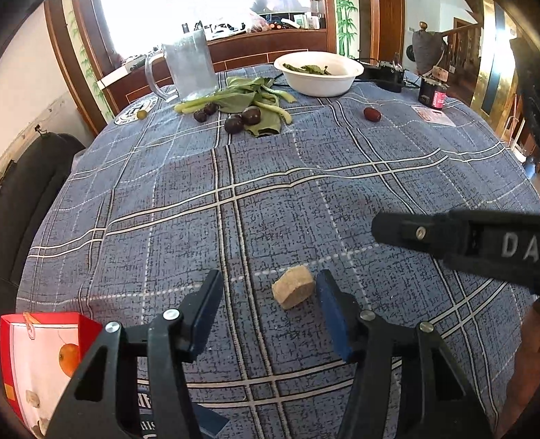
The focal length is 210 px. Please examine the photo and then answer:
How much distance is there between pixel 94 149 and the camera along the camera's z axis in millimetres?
307

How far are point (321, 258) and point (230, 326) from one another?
75 mm

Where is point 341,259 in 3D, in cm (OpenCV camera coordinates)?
(4.9, 2.7, 13.7)

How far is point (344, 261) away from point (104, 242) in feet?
0.740

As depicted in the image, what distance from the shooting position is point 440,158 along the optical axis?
7.38 inches

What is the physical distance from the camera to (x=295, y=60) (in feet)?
0.980

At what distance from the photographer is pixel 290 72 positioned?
0.825 ft

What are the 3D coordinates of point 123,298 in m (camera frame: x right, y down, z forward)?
(-0.119, 0.064, 0.131)

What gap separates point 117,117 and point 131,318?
1.682ft

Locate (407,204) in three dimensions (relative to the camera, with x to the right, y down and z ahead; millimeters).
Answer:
(115, -12, 149)

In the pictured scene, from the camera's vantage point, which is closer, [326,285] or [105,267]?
[326,285]

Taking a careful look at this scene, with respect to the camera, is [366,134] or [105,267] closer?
[105,267]

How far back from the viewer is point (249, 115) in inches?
9.63

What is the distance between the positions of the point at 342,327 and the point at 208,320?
5.5 centimetres

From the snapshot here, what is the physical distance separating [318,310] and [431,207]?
14.0cm

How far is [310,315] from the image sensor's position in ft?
0.385

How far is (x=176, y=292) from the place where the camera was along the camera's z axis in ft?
0.437

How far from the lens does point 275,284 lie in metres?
0.118

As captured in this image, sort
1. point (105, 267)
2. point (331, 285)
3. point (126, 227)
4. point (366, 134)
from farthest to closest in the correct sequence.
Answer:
point (366, 134)
point (126, 227)
point (105, 267)
point (331, 285)

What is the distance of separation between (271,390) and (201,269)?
0.313ft

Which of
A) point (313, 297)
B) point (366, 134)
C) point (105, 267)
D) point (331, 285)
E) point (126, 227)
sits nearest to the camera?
point (331, 285)

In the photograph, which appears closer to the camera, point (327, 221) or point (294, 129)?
point (327, 221)

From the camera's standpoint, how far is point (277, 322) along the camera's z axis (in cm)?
11.7
